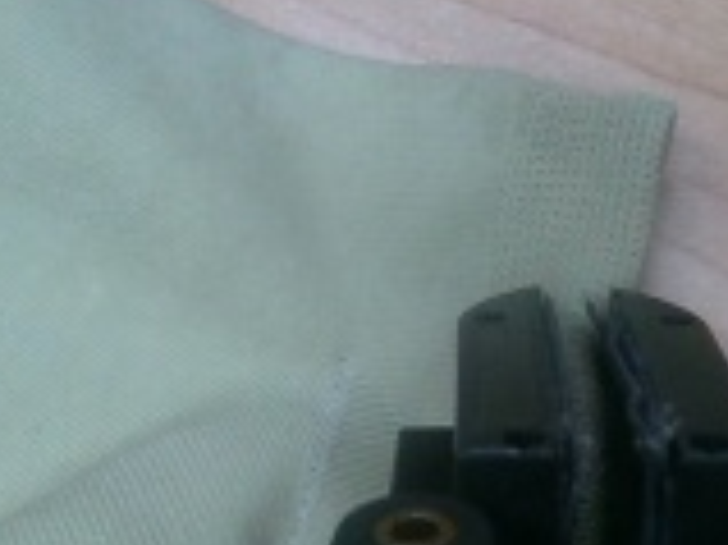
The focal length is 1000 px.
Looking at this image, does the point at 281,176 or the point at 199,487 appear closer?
the point at 199,487

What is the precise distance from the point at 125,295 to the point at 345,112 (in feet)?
0.107

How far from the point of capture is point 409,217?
0.110 metres

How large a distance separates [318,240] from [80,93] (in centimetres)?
3.8

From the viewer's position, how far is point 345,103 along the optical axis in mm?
120

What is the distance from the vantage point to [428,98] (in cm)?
11.6

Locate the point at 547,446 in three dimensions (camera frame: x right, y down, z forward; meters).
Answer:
(0.014, 0.013, 0.074)

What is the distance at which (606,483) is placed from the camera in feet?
0.282

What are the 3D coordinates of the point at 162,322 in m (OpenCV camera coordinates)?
(-0.021, 0.005, 0.108)

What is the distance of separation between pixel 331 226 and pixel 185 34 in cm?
3.8

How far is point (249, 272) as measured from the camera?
111mm

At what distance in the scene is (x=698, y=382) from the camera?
8.0 cm

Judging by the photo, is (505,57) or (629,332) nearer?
(629,332)

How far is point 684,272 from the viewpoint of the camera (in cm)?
11.2

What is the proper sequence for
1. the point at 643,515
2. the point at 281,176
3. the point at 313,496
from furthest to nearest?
1. the point at 281,176
2. the point at 313,496
3. the point at 643,515

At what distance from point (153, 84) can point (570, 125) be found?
5.3cm

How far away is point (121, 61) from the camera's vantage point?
5.10 inches
